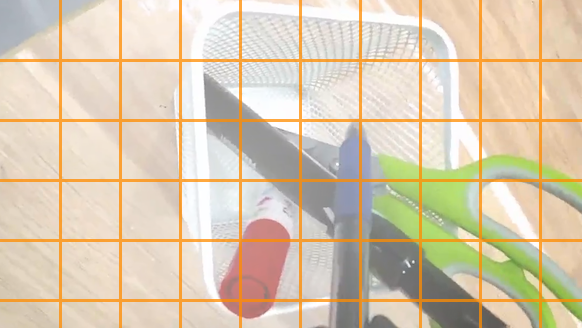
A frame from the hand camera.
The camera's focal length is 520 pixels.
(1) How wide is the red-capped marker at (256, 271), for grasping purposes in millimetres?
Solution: 16 mm
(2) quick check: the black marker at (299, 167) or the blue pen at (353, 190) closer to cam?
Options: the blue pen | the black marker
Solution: the blue pen
